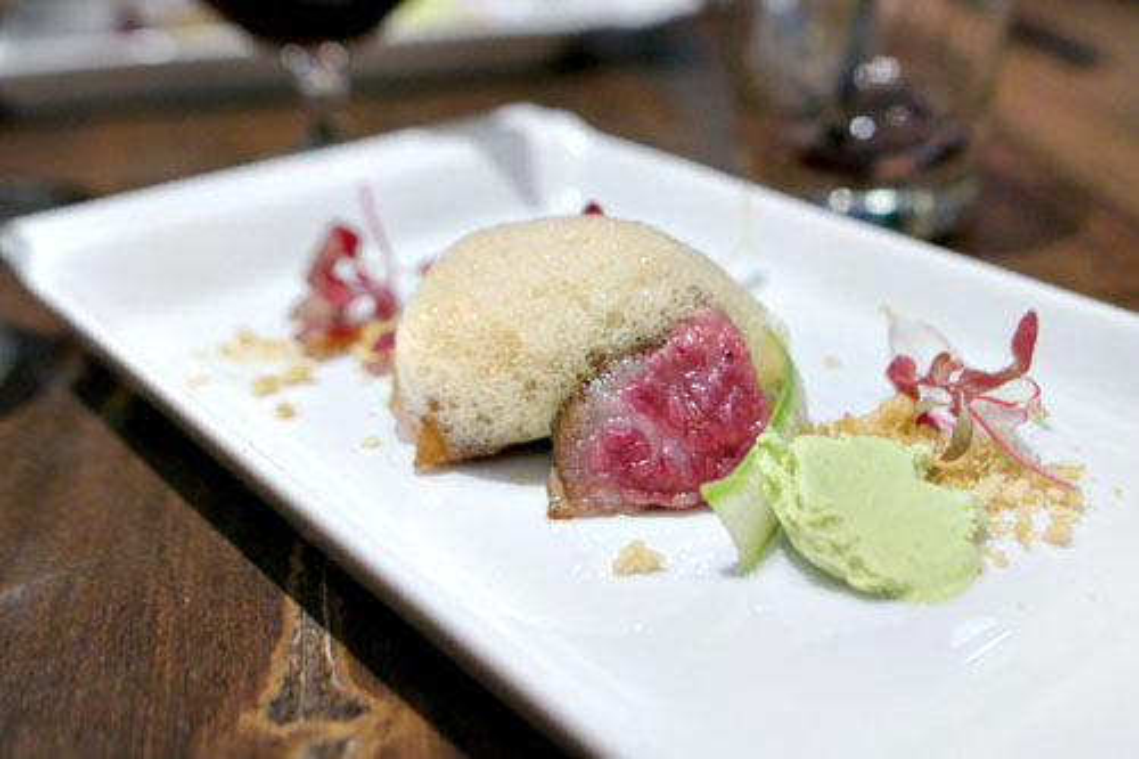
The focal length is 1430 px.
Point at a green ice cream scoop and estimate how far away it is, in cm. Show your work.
Location: (873, 513)
Endpoints: (757, 454), (978, 570)
Span in the image = sqrt((978 - 757)^2 + (570 - 454)^2) = 250 px
Physical span ≈ 4.5 cm
Depth = focal length * physical span / span in the image = 1430 * 4.5 / 250 = 25.7 cm
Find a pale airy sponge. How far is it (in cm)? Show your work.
Location: (550, 322)
Endpoints: (399, 372), (718, 267)
Span in the image = sqrt((718 - 399)^2 + (372 - 267)^2) = 336 px
Physical span ≈ 6.9 cm
Depth = focal length * physical span / span in the image = 1430 * 6.9 / 336 = 29.4 cm
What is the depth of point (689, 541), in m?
0.27
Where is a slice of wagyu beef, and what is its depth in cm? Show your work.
Location: (659, 422)
Endpoints: (550, 507), (750, 354)
Span in the image = sqrt((750 - 550)^2 + (507 - 354)^2) = 252 px
Physical span ≈ 5.0 cm
Depth = focal length * physical span / span in the image = 1430 * 5.0 / 252 = 28.4 cm
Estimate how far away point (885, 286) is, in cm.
34.0
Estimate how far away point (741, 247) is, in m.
0.38
